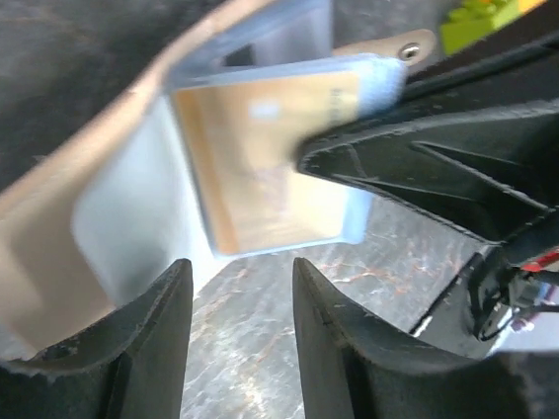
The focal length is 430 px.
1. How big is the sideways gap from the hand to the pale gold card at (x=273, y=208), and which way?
Just about 1.2 cm right.
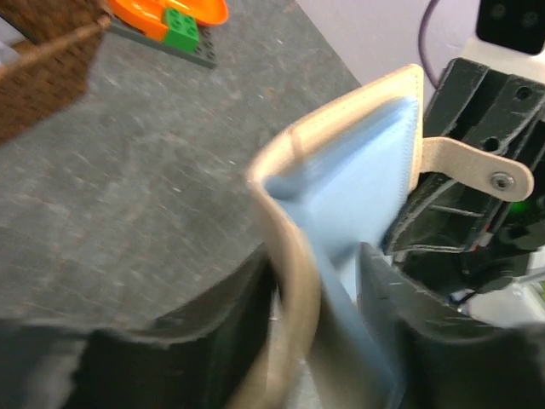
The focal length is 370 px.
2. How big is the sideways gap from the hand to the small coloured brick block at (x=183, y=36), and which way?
Just about 13.1 cm left.
